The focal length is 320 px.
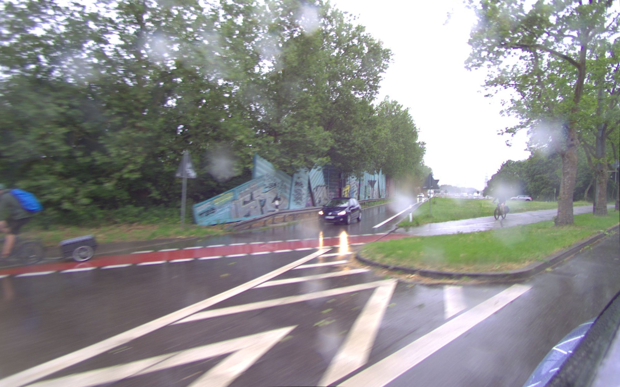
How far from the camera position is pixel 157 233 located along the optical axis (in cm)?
1134

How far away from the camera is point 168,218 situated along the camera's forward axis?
47.2ft

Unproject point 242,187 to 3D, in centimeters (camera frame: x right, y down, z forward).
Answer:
(-331, -12, 1688)

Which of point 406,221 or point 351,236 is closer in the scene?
point 351,236

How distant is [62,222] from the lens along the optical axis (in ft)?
39.0

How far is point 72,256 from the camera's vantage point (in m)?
8.17

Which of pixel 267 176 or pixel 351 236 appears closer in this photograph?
pixel 351 236

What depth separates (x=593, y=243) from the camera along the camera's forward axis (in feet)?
32.1

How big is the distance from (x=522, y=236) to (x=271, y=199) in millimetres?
13219

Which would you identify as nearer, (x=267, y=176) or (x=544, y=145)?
(x=267, y=176)

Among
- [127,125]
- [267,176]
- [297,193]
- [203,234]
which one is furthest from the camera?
[297,193]

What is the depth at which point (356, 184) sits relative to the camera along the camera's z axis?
127 ft

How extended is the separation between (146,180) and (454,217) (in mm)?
18869

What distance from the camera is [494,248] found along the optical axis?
7783mm

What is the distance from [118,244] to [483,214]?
2219 cm

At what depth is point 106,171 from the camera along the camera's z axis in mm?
13725

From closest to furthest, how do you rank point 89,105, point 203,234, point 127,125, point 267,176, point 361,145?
1. point 203,234
2. point 89,105
3. point 127,125
4. point 267,176
5. point 361,145

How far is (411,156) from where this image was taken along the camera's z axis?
71.4 metres

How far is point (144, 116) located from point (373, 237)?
35.3 feet

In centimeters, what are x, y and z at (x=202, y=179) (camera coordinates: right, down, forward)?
(-561, -53, 1746)

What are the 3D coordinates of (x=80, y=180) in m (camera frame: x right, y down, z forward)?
(-9.57, -0.37, 13.60)

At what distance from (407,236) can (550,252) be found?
4.38 metres

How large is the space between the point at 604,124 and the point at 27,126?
3219 cm
